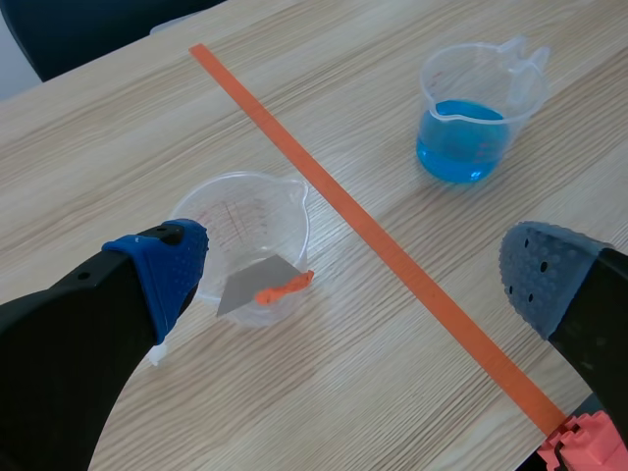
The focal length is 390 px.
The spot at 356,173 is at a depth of 14.5 in.
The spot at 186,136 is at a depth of 16.0 in.
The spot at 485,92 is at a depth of 13.6 in.
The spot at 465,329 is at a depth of 11.4 in.
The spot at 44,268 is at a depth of 13.3 in.
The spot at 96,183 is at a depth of 15.0 in.
